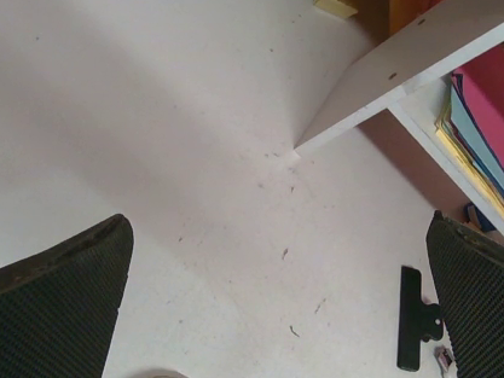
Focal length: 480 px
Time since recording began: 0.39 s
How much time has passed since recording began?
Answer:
0.39 s have passed since recording began.
Forward gap along the gripper's axis between gripper tips and the bookshelf at 428,35 (m)? Tell me briefly.
Answer:
That'd be 0.258 m.
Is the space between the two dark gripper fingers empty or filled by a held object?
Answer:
The space between the gripper fingers is empty, with nothing being held.
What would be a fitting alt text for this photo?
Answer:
Two dark ribbed gripper fingers over a pale, marked surface, with a white shelf unit holding colourful papers at the upper right.
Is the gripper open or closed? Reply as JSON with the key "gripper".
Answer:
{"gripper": "open"}
